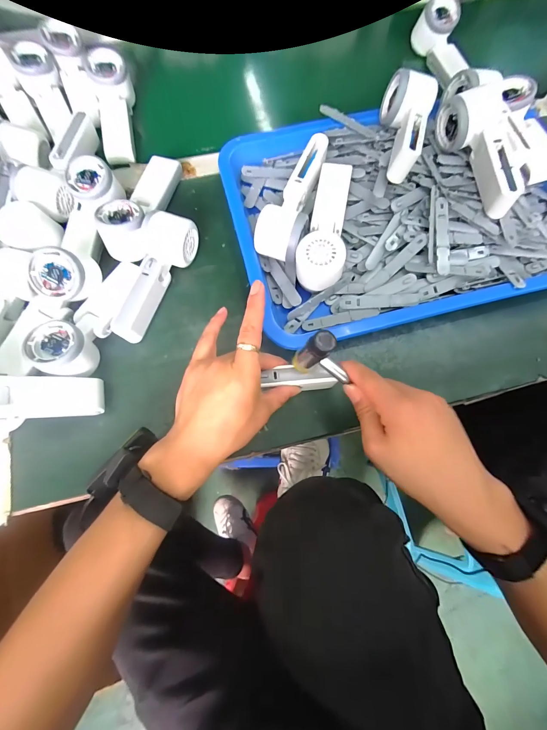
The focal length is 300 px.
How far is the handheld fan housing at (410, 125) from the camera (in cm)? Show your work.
Edge pixels: (419, 72), (389, 182)
Real size ≈ 14.8 cm
Apparent size = √((419 - 389)² + (182 - 72)²) = 114 px
Depth = focal length · real size / apparent size = 300 · 14.8 / 114 = 38.9 cm
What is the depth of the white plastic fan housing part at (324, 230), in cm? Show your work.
Edge pixels: (326, 163), (317, 293)
Real size ≈ 16.3 cm
Apparent size = √((326 - 317)² + (293 - 163)²) = 130 px
Depth = focal length · real size / apparent size = 300 · 16.3 / 130 = 37.6 cm
